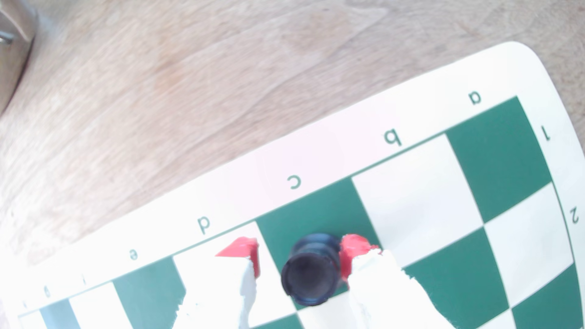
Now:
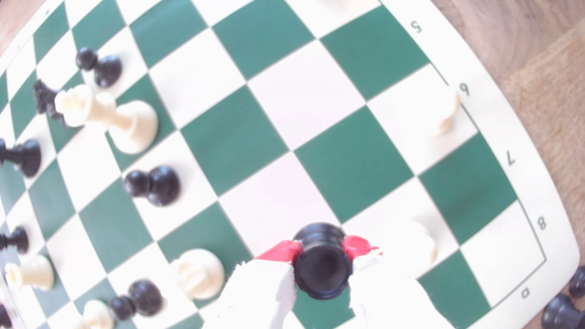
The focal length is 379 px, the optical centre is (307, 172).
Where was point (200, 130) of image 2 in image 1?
out of view
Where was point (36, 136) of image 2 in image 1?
out of view
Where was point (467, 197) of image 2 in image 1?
out of view
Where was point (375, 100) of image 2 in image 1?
out of view
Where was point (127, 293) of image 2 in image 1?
out of view
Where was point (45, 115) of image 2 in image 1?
out of view
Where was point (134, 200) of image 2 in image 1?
out of view
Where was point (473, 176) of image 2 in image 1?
out of view
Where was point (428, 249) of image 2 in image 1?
out of view
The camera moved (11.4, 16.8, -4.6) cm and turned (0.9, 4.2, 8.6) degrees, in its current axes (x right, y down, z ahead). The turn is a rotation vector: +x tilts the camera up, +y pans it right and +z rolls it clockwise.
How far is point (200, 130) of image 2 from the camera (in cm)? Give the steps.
In image 1: out of view, so can't triangulate
Depth ≈ 15.9 cm
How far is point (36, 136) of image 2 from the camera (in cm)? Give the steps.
In image 1: out of view, so can't triangulate
Depth ≈ 16.8 cm
